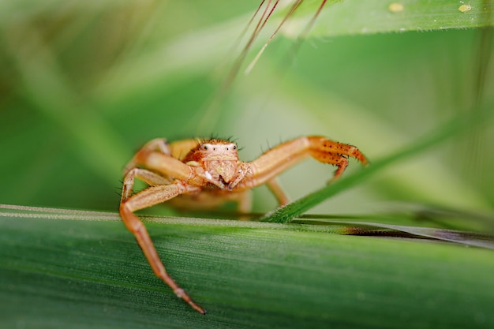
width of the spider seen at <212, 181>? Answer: roughly 12mm
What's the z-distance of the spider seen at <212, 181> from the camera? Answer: roughly 35mm
